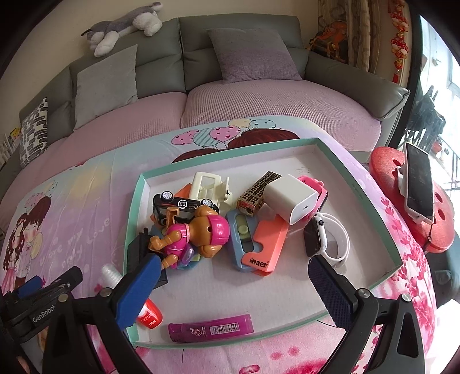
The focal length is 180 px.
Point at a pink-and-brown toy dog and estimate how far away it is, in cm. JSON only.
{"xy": [198, 235], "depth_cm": 15.5}
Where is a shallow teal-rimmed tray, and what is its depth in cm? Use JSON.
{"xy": [230, 160], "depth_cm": 26.0}
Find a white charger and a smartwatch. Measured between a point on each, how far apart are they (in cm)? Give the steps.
White charger: at (290, 198), depth ≈ 16.0 cm
Smartwatch: at (317, 238), depth ≈ 15.3 cm
Gap in the image plane ≈ 4.7 cm
Depth gap = 16.0 - 15.3 = 0.7 cm
Distance = √(gap in the image plane² + depth gap²) = √(4.7² + 0.7²) = 4.8 cm
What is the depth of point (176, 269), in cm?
17.8
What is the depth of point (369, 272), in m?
0.147
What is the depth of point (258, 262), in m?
0.156
